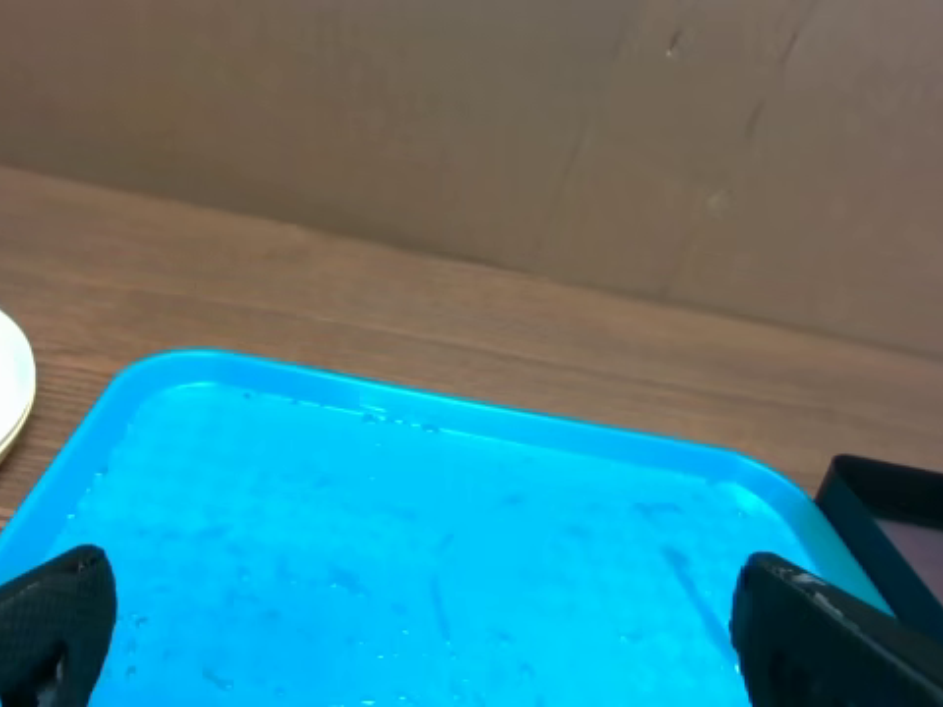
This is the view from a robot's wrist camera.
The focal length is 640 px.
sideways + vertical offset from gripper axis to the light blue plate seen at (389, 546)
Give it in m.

Left: 0.016 m, then down: 0.140 m.

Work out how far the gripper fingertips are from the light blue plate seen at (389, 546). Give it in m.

About 0.212 m.

